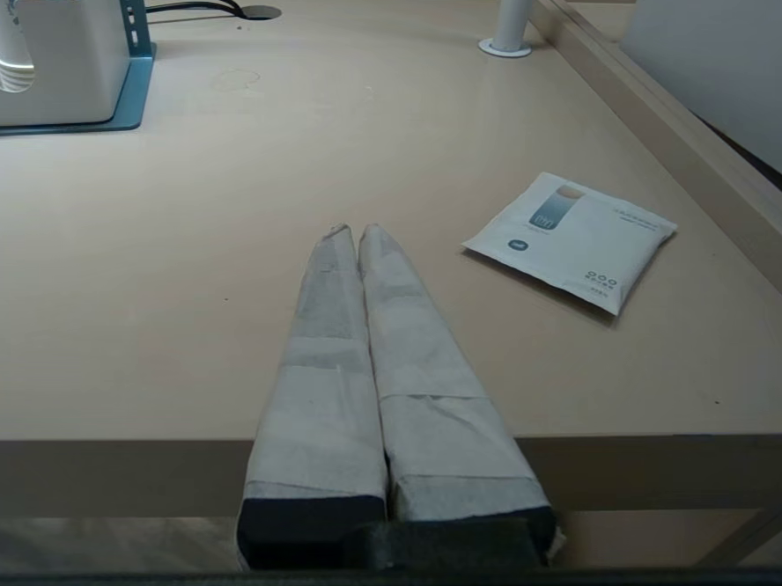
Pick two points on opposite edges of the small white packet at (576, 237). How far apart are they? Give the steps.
Actual span ≈ 9.5 cm
Edges: (507, 206), (643, 268)
Span in pixels = √((643 - 507)² + (268 - 206)²) = 149 px
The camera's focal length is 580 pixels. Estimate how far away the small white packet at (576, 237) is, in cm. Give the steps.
Depth = focal length · actual span / span in pixels = 580 · 9.5 / 149 = 37.0 cm
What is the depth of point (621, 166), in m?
0.462
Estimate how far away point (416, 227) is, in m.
0.396
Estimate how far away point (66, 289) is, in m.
0.347
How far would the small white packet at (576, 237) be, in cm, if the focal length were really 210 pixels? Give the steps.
Depth = focal length · actual span / span in pixels = 210 · 9.5 / 149 = 13.4 cm
